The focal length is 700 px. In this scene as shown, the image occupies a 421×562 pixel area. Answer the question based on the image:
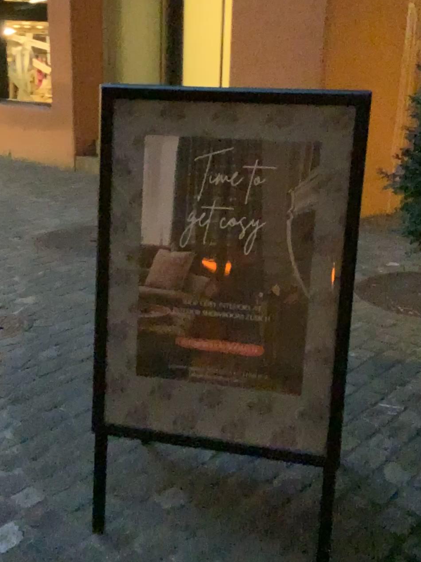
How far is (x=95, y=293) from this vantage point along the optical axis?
1.79m

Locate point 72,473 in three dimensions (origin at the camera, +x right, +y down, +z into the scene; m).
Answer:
(-0.41, 0.57, 2.10)

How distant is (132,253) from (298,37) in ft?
11.5

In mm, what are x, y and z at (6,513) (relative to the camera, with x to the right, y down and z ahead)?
(-555, 631, 1922)

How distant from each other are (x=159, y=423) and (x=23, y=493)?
0.51 m

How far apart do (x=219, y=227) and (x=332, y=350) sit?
40 cm

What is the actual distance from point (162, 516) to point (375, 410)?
91 centimetres

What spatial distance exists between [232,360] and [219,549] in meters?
0.49

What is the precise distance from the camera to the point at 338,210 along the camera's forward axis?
63.4 inches

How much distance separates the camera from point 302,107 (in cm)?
158

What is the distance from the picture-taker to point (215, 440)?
1.76m

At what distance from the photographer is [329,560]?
69.6 inches

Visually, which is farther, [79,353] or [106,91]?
[79,353]

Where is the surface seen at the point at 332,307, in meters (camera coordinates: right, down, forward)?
(0.29, 0.06, 1.65)

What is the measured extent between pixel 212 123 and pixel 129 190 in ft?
0.86

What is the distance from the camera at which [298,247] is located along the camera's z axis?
1.65 metres

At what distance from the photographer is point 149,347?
1.78 m

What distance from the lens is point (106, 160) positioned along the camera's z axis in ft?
5.69

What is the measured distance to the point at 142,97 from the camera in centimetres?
169
